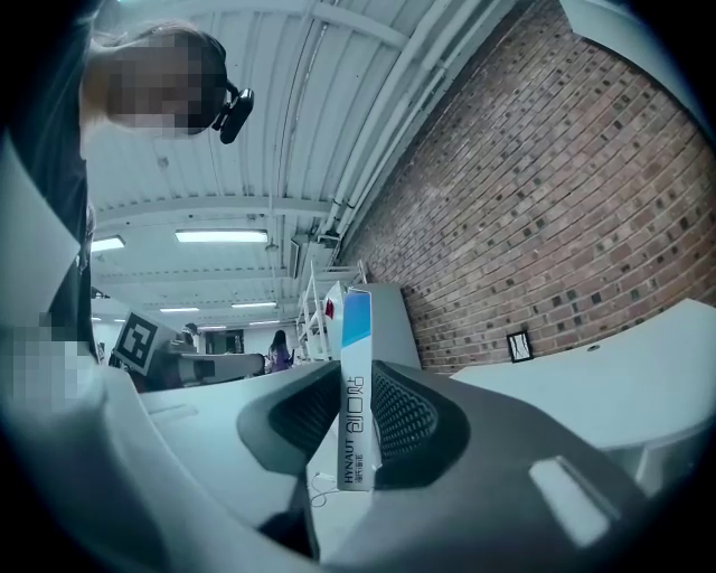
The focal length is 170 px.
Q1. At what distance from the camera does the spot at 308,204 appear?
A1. Around 1981 millimeters.

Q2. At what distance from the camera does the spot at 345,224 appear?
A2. Around 2019 millimeters.

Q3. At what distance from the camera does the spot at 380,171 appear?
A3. Around 1430 millimeters.

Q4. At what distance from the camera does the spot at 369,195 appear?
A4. Around 1811 millimeters.

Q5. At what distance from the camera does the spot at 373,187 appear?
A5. Around 1716 millimeters.

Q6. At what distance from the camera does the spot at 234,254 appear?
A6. Around 2606 millimeters.

